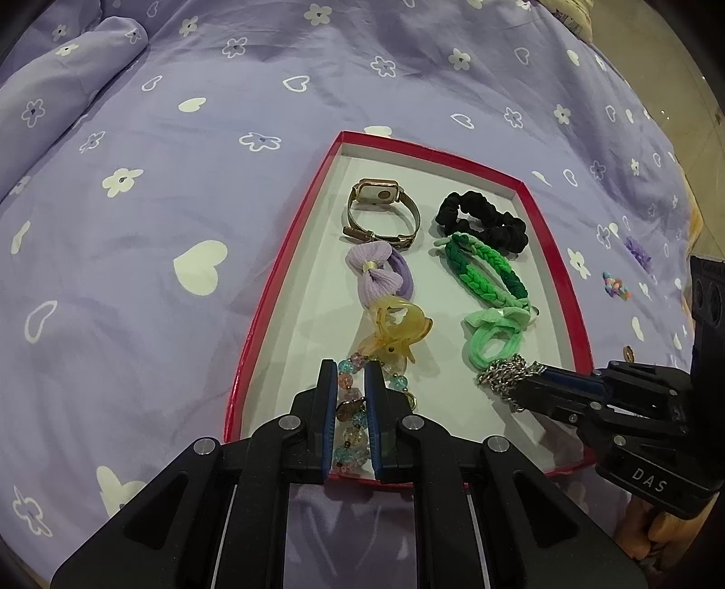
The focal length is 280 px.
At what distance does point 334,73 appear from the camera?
0.978 ft

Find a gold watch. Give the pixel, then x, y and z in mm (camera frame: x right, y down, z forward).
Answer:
(381,204), at (26, -79, 225)

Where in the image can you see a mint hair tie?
(494, 340)

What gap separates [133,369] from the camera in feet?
0.37

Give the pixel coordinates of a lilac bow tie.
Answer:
(376, 272)

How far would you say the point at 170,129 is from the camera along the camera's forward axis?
0.22 meters

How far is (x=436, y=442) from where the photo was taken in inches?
2.70

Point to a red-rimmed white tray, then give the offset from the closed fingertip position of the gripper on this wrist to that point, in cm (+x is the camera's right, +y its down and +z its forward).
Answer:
[290,253], offset (-3.5, -6.1, 3.3)

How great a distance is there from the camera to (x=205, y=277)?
0.505ft

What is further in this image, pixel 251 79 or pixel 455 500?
pixel 251 79

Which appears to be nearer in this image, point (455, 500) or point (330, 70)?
point (455, 500)

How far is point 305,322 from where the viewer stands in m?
0.16

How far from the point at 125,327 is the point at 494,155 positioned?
42.4cm

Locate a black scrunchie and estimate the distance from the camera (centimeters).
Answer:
(490, 222), 21.4 centimeters

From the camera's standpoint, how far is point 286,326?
0.499ft

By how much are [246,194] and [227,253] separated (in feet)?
0.20

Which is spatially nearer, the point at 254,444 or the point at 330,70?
the point at 254,444

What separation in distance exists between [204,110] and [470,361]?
371 mm

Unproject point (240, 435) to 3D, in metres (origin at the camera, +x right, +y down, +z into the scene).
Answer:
(-0.049, 0.062, 0.109)

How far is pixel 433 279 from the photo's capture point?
190mm

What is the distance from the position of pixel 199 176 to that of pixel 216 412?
0.19 meters

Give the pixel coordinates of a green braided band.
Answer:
(485, 272)

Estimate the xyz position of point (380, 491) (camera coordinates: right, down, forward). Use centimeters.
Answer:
(1.4, 8.8, 10.5)
